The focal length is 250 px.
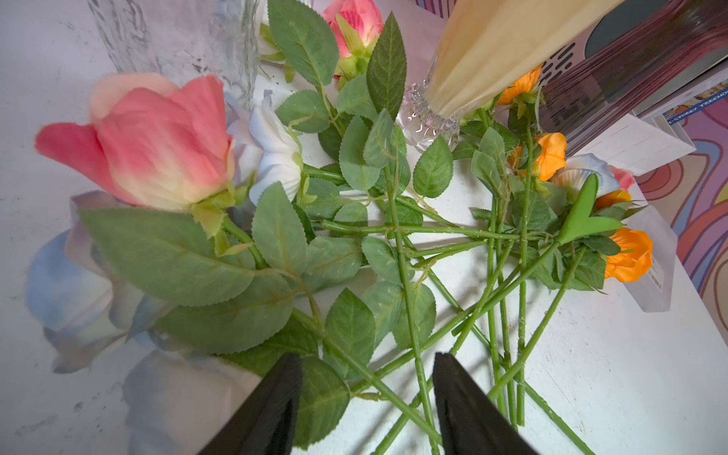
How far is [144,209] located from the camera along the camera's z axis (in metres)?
0.10

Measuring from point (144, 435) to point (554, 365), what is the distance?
1.035ft

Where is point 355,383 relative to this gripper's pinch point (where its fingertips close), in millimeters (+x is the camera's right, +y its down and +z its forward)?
(-6, 47, 71)

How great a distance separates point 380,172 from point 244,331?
15.2 centimetres

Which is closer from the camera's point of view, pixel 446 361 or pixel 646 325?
pixel 446 361

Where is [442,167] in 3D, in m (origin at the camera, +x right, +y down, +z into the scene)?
(0.069, -0.047, 0.227)

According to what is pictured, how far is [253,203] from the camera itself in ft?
0.46

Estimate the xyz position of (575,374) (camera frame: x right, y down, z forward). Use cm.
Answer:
(21.3, 14.3, 25.7)

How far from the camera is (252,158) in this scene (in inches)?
5.40

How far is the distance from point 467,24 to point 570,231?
0.23m

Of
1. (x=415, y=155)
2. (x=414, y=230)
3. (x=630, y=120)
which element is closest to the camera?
(x=414, y=230)

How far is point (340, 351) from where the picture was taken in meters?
0.14

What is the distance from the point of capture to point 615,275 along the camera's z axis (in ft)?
1.04

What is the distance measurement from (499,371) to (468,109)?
0.23m

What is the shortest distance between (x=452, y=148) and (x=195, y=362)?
292mm

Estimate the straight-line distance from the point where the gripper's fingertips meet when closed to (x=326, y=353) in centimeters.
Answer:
4.9

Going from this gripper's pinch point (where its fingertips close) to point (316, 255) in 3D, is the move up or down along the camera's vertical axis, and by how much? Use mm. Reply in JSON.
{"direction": "up", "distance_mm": 32}

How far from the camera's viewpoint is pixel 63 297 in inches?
3.63

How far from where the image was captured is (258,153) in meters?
0.14

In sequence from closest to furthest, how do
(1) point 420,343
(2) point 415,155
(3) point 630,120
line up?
(1) point 420,343, (2) point 415,155, (3) point 630,120

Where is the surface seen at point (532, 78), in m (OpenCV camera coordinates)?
(0.221, -0.180, 0.336)

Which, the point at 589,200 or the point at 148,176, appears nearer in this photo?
the point at 148,176

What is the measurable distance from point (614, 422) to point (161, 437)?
38.3cm

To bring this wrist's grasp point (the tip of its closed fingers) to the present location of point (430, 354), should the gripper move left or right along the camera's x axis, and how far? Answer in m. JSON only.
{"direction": "right", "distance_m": 0.051}

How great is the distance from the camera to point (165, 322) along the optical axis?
4.07 inches

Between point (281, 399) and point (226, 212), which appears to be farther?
point (226, 212)

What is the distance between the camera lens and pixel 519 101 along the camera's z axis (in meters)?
0.34
